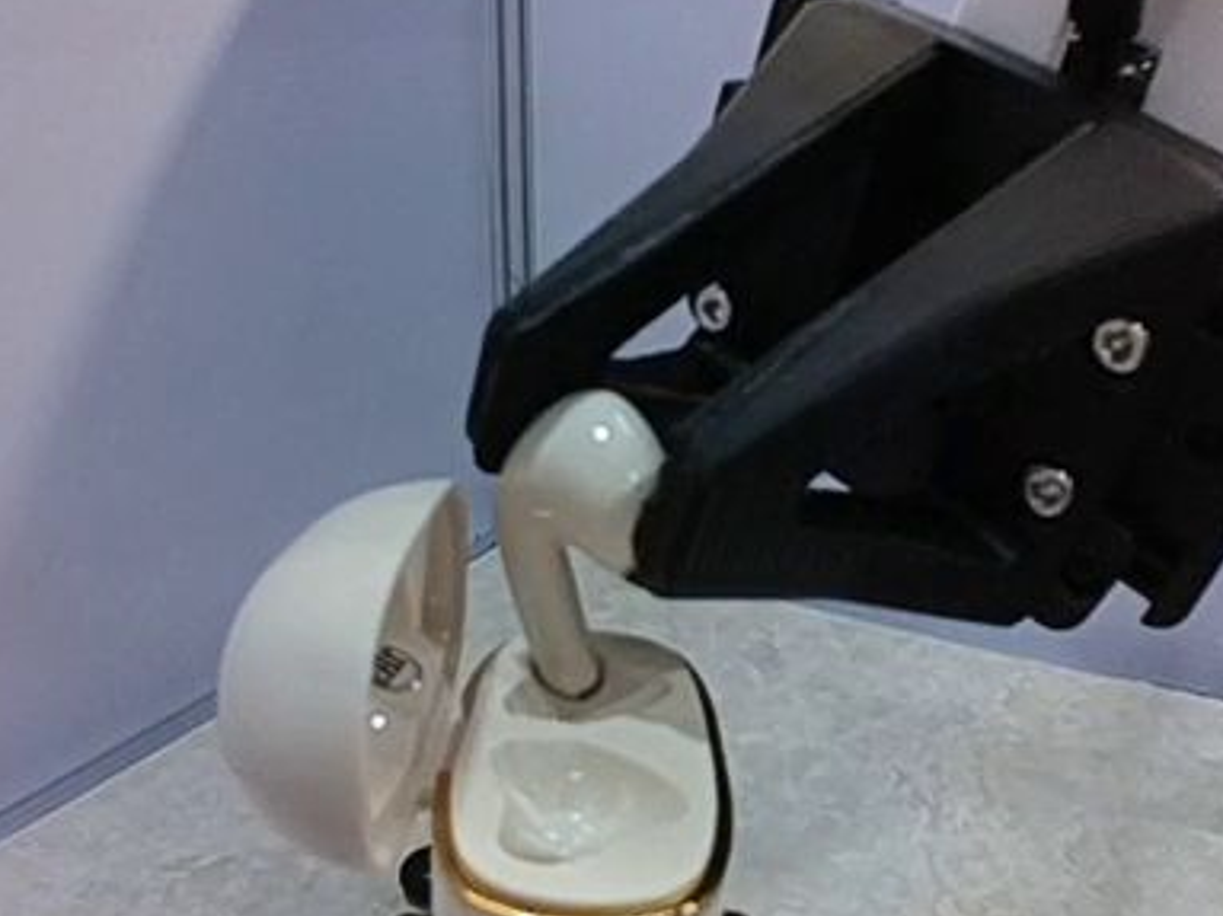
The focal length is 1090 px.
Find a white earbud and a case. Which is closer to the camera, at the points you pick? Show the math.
White earbud: pixel (582, 489), depth ≈ 9.2 cm
Case: pixel (569, 914), depth ≈ 6.7 cm
Compare the depths: 6.7 < 9.2
Answer: case
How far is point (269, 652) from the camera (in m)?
0.08
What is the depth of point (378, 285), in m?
0.91
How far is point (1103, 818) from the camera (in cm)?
61.0
